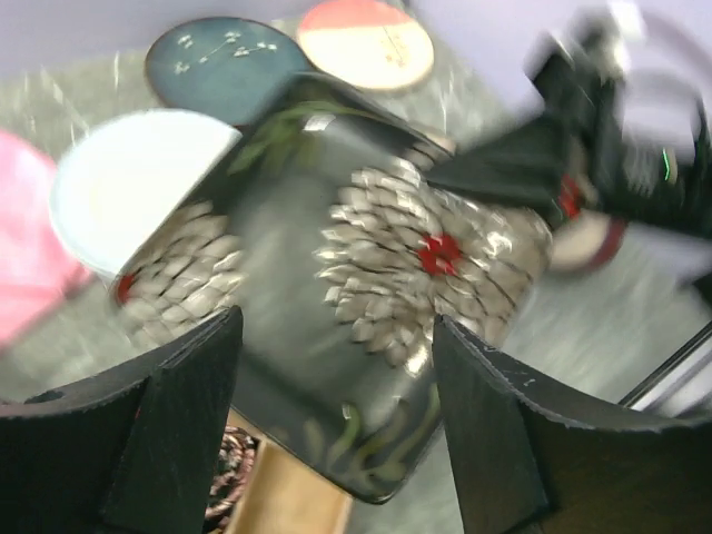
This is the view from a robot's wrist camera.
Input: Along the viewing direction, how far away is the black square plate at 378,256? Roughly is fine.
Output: Approximately 260mm.
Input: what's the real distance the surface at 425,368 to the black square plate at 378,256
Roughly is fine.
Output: About 70mm, straight-line.
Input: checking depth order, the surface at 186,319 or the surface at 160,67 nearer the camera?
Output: Going with the surface at 186,319.
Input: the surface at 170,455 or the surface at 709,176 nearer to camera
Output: The closer one is the surface at 170,455.
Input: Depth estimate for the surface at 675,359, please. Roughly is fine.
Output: 507mm.
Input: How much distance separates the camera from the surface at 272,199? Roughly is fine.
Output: 264mm or so.
